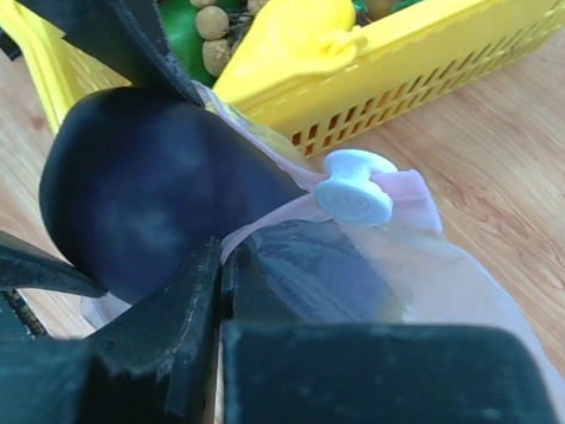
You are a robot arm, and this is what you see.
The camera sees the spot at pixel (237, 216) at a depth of 153 mm.
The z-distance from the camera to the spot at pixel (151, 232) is 148 mm.
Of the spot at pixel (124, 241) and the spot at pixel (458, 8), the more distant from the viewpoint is the spot at pixel (458, 8).
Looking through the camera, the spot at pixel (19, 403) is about 31 mm away.
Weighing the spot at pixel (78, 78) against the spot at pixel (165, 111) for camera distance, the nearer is the spot at pixel (165, 111).
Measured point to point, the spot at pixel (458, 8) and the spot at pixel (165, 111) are 185 mm apart.
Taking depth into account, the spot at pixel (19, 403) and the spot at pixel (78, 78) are 293 mm apart.
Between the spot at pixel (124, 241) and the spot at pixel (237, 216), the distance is 35 mm.
